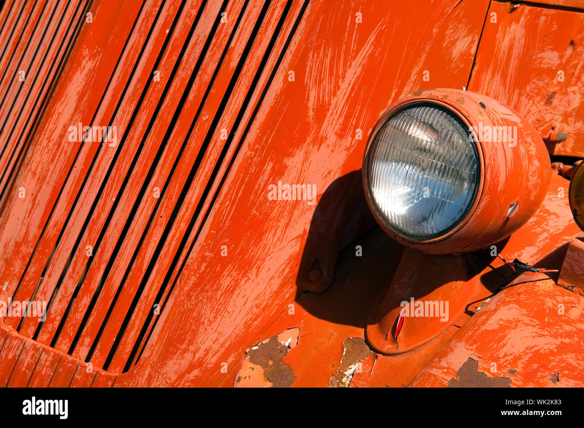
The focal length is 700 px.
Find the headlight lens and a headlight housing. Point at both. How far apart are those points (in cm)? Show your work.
Headlight lens: at (423, 170), depth ≈ 91.0 cm
Headlight housing: at (453, 171), depth ≈ 89.6 cm
Difference across the image ≈ 3.6 cm
Depth difference = 91.0 - 89.6 = 1.4 cm
Straight-line distance = sqrt(difference across the image^2 + depth difference^2) = sqrt(3.6^2 + 1.4^2) = 3.9 cm
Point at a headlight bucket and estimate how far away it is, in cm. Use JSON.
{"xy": [495, 171], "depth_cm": 89.0}
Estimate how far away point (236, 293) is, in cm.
112.1
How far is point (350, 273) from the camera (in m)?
1.15
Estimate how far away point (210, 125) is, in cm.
113.7
